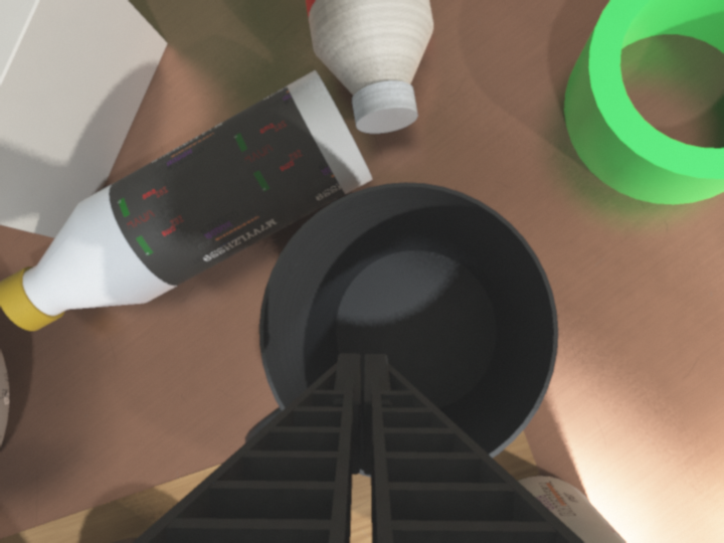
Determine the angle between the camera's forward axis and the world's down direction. 9°.
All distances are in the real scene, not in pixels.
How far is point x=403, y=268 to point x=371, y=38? 10.9 centimetres.
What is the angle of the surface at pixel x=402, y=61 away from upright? 37°.
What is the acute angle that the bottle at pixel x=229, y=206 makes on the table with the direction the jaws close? 28°.
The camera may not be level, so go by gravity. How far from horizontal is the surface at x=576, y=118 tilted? 90°.
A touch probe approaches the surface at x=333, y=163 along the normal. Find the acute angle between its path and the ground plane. 43°.
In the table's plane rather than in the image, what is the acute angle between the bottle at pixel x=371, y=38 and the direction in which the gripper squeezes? 81°.
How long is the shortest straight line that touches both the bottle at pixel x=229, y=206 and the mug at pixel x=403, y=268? 3.1 centimetres.
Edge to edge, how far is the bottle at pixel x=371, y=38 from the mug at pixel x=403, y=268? 5.7 centimetres.
